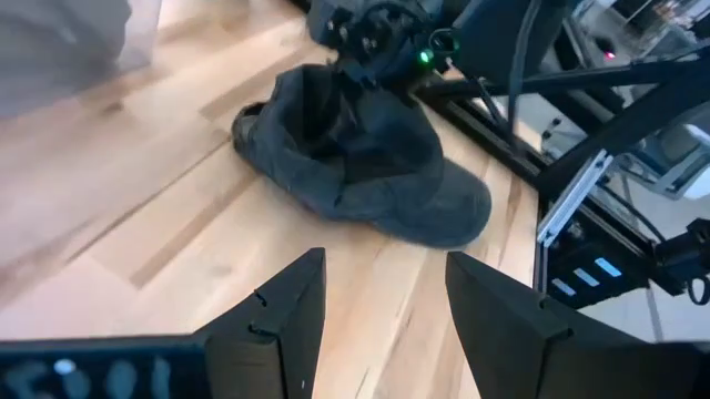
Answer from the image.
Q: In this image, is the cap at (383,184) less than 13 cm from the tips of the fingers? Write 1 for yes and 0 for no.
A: 0
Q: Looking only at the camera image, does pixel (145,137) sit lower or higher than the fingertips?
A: higher
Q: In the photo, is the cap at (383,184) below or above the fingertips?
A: above
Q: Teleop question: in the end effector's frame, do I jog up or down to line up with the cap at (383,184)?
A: down
